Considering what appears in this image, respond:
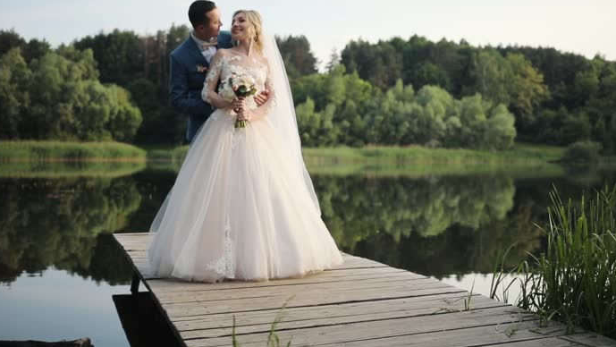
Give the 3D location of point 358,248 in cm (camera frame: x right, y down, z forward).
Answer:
(87, 128, 1138)

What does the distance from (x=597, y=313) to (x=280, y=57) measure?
11.2 feet

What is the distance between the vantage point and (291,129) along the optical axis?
590cm

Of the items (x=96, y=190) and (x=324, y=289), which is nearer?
(x=324, y=289)

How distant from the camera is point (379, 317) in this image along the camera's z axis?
4.22 m

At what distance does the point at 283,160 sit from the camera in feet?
18.5

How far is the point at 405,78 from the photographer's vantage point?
6985 centimetres

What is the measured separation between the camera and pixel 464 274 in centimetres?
933

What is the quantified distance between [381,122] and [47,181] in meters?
35.3

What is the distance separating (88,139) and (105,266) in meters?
38.4

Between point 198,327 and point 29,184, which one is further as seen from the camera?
point 29,184

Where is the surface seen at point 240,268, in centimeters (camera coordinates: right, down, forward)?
(-52, 75, 524)

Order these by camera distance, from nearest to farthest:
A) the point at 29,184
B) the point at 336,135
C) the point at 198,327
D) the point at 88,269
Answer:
the point at 198,327 < the point at 88,269 < the point at 29,184 < the point at 336,135

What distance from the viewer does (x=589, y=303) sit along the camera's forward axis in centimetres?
411

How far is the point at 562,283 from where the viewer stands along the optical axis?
4.45 m

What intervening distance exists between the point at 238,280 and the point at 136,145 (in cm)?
4929

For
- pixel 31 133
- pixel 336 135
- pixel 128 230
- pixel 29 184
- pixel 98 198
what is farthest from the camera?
pixel 336 135

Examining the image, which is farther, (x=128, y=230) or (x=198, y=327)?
(x=128, y=230)

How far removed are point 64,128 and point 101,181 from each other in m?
22.4

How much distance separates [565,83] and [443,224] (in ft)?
200

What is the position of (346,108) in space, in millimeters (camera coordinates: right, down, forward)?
(3271, -5509, 56324)

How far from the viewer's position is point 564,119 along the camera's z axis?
5873 centimetres

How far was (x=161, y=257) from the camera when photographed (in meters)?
5.43
